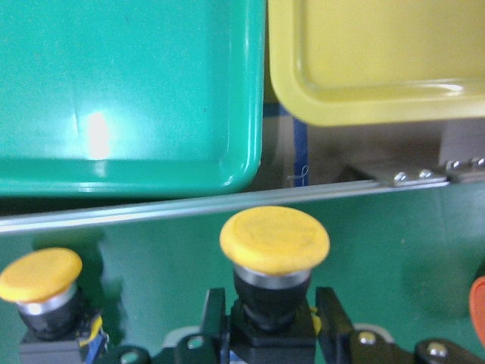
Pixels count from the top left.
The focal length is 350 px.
The yellow-capped black push button at column 273, row 240 has a width of 0.037 m.
